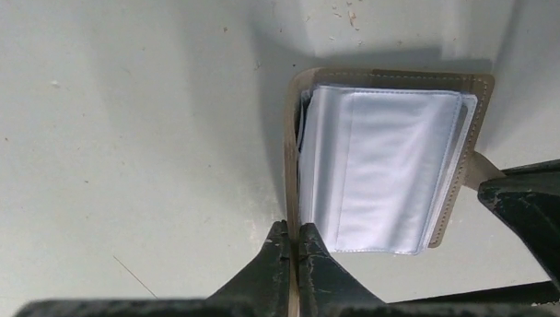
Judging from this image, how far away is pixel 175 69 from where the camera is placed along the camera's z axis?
0.169 metres

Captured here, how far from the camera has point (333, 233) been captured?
208 mm

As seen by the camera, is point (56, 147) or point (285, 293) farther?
point (56, 147)

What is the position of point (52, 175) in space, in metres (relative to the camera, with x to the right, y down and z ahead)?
(-0.107, 0.008, 0.191)

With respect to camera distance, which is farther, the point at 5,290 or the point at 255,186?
the point at 5,290

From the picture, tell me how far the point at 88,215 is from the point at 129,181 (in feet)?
0.101

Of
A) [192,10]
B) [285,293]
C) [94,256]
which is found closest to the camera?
[285,293]

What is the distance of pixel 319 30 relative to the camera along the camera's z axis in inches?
6.48

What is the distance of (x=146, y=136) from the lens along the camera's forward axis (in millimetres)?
184

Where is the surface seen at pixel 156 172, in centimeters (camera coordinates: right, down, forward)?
(-5.9, 0.7, 19.4)

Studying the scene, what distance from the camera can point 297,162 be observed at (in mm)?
189

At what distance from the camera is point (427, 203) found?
0.654ft

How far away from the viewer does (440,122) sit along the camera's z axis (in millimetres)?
177

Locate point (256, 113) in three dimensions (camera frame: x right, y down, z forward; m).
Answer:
(-0.010, -0.020, 0.182)

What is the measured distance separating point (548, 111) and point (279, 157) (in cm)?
13.7

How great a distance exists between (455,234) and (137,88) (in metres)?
0.191

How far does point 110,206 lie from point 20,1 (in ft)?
0.315

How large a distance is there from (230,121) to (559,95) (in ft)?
0.523

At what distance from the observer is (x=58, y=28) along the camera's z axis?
158 mm

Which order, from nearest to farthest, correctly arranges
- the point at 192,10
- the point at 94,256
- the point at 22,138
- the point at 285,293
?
the point at 285,293 → the point at 192,10 → the point at 22,138 → the point at 94,256

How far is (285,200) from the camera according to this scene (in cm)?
20.9

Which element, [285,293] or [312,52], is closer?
[285,293]

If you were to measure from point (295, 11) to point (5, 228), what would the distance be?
17.9 cm
